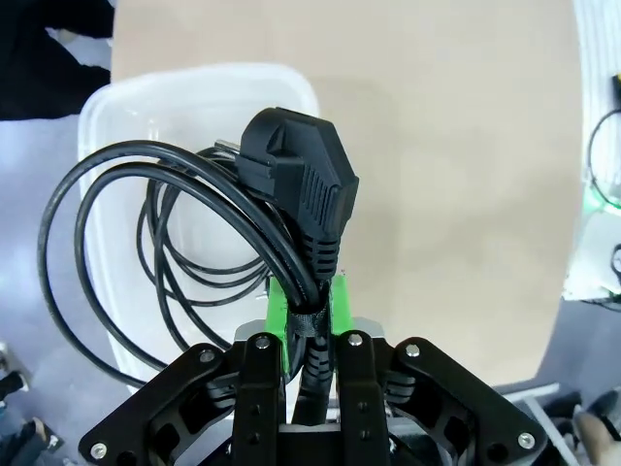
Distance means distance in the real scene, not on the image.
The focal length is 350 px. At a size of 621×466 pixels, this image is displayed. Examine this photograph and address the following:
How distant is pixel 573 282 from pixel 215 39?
2.392 feet

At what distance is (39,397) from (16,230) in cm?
113.0

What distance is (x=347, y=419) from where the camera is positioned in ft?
0.261

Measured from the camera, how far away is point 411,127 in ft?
1.181

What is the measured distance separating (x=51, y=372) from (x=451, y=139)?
7.165 feet

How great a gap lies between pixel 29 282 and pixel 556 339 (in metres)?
2.695

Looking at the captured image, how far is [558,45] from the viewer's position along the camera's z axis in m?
0.321

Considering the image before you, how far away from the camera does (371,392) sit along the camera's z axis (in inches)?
3.46

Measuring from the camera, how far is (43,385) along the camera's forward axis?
5.102 feet

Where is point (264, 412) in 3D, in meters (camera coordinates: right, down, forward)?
(-0.012, 0.045, 0.083)

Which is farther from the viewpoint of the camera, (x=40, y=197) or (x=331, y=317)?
(x=40, y=197)

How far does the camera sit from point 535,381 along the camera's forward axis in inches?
59.27

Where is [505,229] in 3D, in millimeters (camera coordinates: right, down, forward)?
(242, -11, 391)

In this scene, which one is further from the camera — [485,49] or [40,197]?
[40,197]

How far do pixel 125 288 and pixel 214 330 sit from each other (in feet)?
0.427

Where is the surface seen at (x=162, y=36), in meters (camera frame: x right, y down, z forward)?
(-0.168, -0.230, 0.330)

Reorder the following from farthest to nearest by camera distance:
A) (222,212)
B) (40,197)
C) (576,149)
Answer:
(40,197) → (576,149) → (222,212)

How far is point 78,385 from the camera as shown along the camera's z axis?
1.522 metres

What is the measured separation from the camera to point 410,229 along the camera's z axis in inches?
15.41

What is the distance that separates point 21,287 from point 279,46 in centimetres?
186.5

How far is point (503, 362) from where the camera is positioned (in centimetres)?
44.6

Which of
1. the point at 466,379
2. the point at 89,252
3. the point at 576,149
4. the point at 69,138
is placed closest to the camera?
the point at 466,379

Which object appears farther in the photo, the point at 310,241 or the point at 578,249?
the point at 578,249
